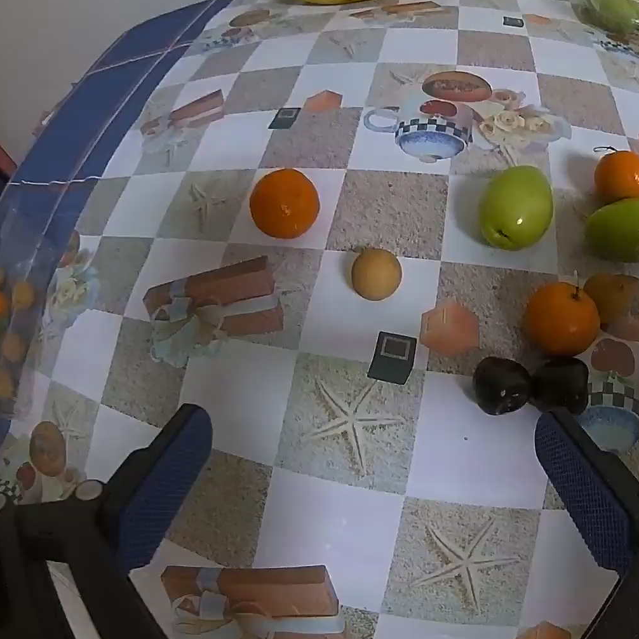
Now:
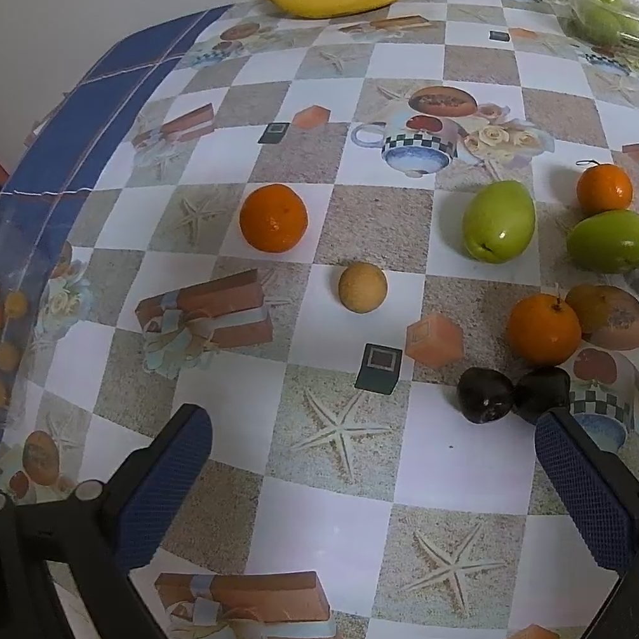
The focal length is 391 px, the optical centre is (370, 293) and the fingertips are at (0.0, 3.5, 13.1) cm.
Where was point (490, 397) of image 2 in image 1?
[507, 388]
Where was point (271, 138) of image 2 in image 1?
[282, 122]
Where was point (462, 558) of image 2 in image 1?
[474, 552]
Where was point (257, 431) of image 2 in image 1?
[267, 421]
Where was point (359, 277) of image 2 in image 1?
[373, 263]
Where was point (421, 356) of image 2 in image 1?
[436, 345]
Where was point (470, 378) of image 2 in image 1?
[487, 367]
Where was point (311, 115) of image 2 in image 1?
[323, 100]
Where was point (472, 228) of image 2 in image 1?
[489, 214]
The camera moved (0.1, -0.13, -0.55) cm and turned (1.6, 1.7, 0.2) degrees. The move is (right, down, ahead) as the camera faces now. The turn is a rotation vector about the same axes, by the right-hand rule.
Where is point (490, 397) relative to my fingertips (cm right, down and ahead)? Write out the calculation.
In image 1: (507, 388)
Lens distortion: small
With the camera's turn undone = (507, 388) rotated by (-1.6, -1.7, -0.2) degrees = (495, 398)
Disparity in x = 495 - 490 = 5 px, too small to triangulate
Estimated depth ≈ 16.3 cm
Right of the camera ≈ 5.3 cm
Down from the camera ≈ 4.6 cm
From the fingertips = (right, down, depth) - fingertips = (5.3, 4.6, 16.3) - (0.0, 3.5, 13.1) = (5.3, 1.1, 3.2) cm
Between the fingers? no
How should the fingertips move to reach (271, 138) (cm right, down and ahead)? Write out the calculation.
In image 1: (282, 122)
Lens distortion: too large to triangulate
Estimated depth ≈ 28.0 cm
Right of the camera ≈ -7.7 cm
Down from the camera ≈ -12.1 cm
From the fingertips = (right, down, depth) - fingertips = (-7.7, -12.1, 28.0) - (0.0, 3.5, 13.1) = (-7.7, -15.6, 14.9) cm
Between the fingers? no
